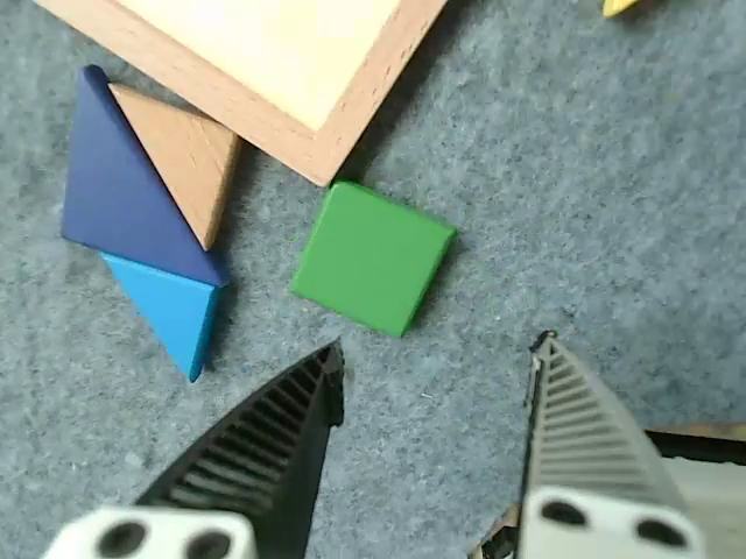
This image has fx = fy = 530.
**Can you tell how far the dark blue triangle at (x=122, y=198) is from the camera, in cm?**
Close to 14.2 centimetres.

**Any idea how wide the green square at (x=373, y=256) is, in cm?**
I'd put it at 3.5 centimetres.

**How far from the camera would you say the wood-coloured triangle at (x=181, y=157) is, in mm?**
Estimated at 138 millimetres.

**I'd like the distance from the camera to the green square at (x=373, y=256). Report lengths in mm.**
It's about 142 millimetres away.

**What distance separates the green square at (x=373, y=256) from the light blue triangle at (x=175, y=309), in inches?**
About 2.4 inches, straight-line.

